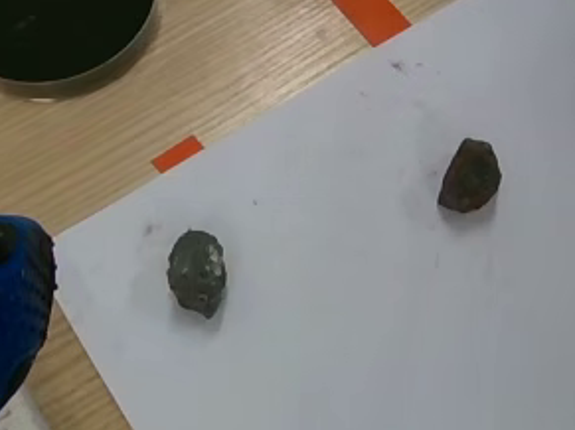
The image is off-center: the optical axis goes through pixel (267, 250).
Tell me the x, y and z of the rough dark brown mineral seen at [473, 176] as seen from the camera, in inches, with x right, y down, z forward. [2.8, -1.0, 10.7]
